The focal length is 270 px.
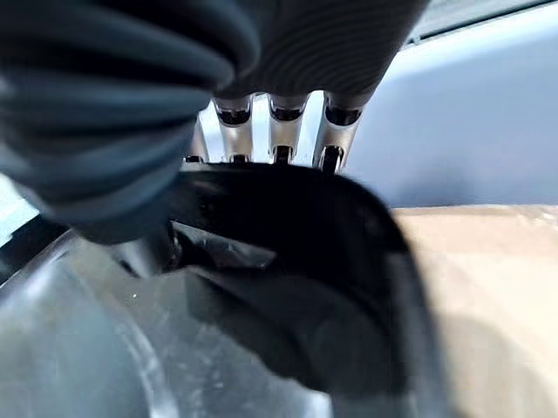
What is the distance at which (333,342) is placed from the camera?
10.0 cm

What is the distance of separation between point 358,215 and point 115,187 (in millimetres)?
89

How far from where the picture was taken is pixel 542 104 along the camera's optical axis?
0.583ft

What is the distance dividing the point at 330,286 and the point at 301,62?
0.255 feet

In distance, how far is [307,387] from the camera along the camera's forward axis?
0.344ft

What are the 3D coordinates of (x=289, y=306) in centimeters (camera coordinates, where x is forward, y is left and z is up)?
(10.9, -0.9, -3.3)

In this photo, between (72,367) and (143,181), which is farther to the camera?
(72,367)

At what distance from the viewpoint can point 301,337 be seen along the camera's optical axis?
10.4 cm

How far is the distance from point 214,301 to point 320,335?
6.0cm

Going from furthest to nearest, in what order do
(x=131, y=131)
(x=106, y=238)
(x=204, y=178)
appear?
(x=204, y=178) → (x=106, y=238) → (x=131, y=131)

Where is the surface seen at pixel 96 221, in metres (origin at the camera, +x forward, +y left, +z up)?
(0.069, 0.042, 0.000)

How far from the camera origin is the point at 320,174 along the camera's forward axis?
0.109 metres

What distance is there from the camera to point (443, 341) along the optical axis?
0.111 meters

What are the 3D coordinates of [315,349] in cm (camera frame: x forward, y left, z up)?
(10.2, -1.8, -4.7)

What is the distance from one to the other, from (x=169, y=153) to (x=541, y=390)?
0.494ft

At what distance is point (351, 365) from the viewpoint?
0.313 feet

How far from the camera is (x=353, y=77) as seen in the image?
0.074 meters

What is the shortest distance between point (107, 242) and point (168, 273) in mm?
37

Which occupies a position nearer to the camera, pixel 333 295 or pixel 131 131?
pixel 131 131

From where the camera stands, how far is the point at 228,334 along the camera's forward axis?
13.9cm

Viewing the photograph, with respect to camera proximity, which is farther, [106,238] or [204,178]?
[204,178]

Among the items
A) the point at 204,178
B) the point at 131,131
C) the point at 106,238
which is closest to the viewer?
the point at 131,131

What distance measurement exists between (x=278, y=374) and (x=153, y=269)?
68mm
